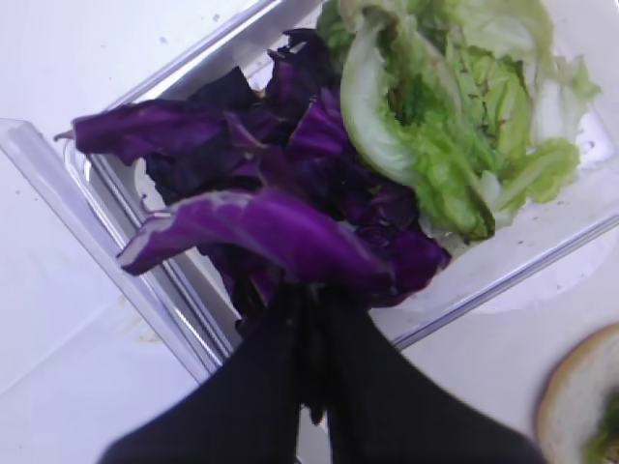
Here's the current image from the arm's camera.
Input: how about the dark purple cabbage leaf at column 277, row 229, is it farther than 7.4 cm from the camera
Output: yep
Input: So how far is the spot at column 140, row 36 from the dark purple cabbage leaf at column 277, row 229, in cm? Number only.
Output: 15.7
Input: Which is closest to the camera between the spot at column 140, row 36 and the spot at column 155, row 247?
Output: spot at column 155, row 247
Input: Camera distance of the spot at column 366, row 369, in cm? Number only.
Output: 7.8
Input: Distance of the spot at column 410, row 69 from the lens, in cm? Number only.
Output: 18.4
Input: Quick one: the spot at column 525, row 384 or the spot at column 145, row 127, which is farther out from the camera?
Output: spot at column 525, row 384
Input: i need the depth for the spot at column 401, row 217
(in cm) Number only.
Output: 20.6
